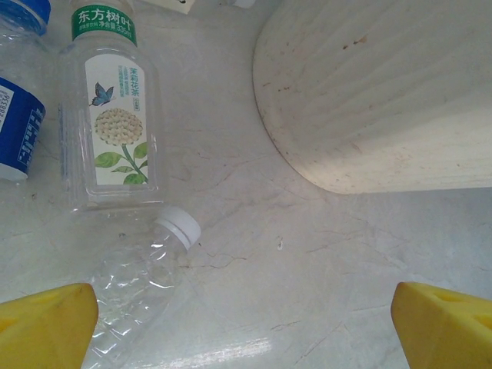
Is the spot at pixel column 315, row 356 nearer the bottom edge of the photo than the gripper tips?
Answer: yes
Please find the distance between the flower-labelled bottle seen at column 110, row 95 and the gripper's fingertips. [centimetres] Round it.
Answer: 13 cm
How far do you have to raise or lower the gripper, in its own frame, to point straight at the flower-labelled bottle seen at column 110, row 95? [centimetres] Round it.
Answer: 4 cm up
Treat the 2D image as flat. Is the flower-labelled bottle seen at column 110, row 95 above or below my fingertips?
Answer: above
